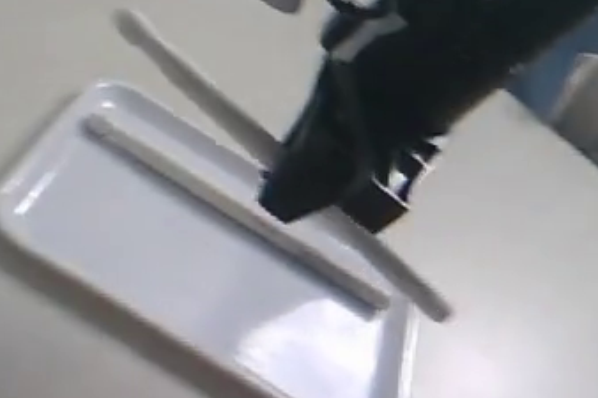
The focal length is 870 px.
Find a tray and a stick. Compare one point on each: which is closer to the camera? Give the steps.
Tray: at (78, 206), depth ≈ 51.8 cm
Stick: at (99, 126), depth ≈ 57.2 cm
Comparison: 51.8 < 57.2
Answer: tray
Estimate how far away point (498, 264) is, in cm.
69.0
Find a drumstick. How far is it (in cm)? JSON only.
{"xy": [138, 30], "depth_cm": 68.6}
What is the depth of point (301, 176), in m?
0.406
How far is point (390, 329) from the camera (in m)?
0.570
